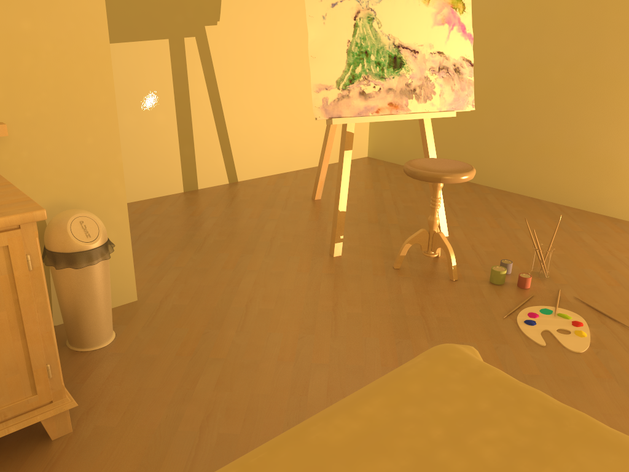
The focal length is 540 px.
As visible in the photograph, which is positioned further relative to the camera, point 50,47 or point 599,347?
point 599,347

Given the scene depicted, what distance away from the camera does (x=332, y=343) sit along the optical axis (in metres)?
2.16

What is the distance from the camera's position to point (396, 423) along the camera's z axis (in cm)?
111

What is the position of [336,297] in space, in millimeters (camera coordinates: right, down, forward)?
(101, 287, 2533)

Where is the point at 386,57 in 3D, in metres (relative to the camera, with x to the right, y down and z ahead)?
(0.38, -0.94, 2.88)

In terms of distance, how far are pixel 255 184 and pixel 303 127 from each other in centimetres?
74

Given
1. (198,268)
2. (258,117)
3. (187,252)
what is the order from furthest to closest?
(258,117) > (187,252) > (198,268)

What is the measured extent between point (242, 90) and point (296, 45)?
616mm

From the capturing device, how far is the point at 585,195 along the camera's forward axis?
382 cm

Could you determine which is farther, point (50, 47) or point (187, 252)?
point (187, 252)

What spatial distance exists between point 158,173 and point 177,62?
782 mm

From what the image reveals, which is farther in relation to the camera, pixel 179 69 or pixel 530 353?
pixel 179 69

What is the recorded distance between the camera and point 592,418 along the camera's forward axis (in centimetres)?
114

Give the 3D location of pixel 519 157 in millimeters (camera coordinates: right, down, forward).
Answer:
(1553, -598, 4130)

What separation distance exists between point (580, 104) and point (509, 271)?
5.33 ft

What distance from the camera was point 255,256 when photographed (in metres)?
2.96

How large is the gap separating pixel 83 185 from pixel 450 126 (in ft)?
10.5

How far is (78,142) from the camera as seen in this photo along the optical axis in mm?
2103

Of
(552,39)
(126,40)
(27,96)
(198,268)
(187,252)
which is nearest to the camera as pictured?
(27,96)

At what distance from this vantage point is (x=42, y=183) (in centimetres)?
206

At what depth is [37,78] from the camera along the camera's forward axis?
6.39 ft

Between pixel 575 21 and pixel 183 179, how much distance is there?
2.92 m

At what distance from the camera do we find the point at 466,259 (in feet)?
9.79
